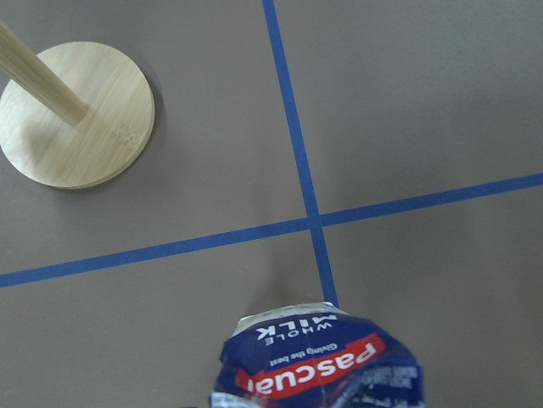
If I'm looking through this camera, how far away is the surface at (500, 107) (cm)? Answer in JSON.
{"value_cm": 34.0}
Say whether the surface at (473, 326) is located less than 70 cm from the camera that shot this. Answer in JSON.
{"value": true}
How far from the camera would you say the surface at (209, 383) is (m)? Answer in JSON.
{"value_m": 0.297}
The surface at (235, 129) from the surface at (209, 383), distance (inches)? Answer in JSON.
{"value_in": 8.0}
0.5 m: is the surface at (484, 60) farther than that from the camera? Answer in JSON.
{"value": false}
